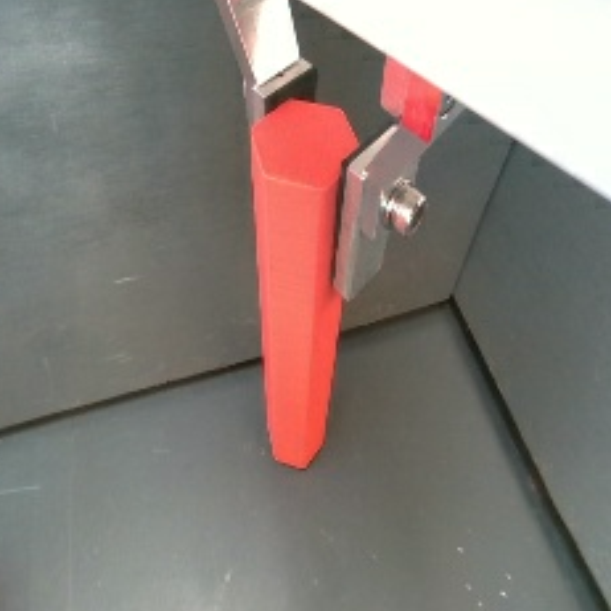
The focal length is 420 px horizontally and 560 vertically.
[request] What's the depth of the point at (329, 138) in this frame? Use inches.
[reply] 4.8in.
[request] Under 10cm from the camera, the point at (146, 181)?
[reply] No.
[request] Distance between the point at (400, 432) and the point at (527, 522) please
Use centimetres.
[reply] 7.5cm.
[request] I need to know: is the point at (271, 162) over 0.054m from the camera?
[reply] Yes.
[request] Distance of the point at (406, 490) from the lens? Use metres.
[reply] 0.230m.
